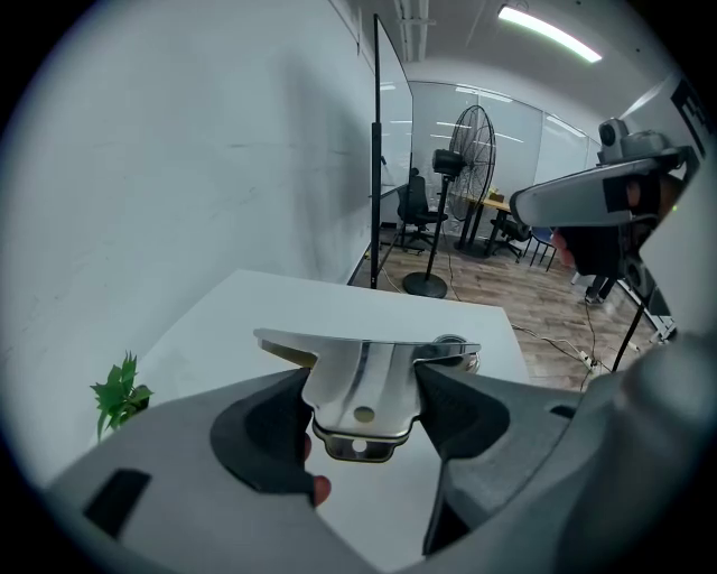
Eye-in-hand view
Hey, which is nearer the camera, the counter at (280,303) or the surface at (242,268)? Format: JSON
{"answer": "counter at (280,303)"}
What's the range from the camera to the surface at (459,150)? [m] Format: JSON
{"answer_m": 0.876}
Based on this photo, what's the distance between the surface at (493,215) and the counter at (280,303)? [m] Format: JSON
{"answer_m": 3.456}
